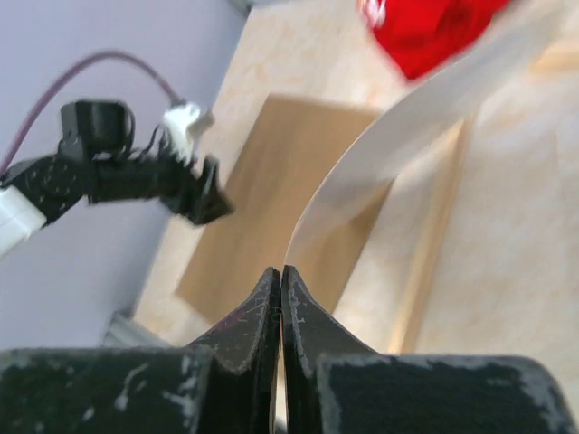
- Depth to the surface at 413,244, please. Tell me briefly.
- It's about 48.6 centimetres away.
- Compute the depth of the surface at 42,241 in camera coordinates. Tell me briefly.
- Its depth is about 68.2 centimetres.
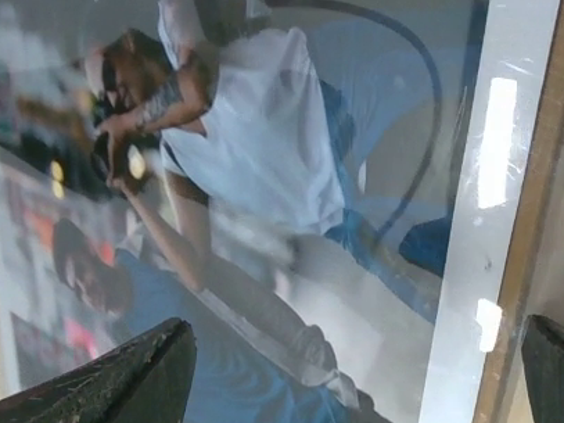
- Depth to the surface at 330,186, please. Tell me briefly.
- It's about 17.4 centimetres away.
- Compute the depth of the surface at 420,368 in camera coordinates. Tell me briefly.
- Its depth is about 16.5 centimetres.
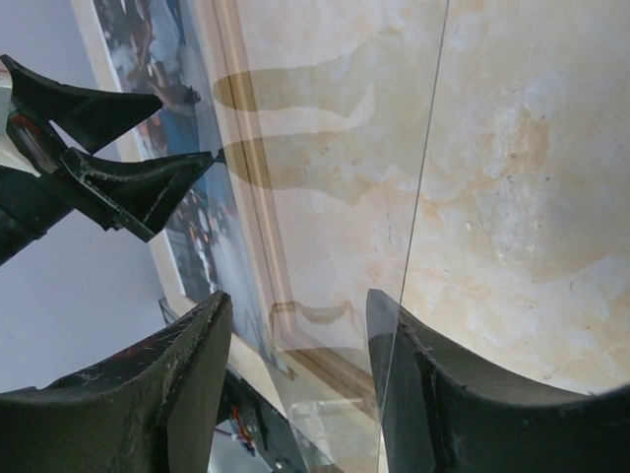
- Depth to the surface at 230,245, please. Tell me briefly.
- It's about 39.1 centimetres away.
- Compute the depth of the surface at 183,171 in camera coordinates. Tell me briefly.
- Its depth is about 30.9 centimetres.
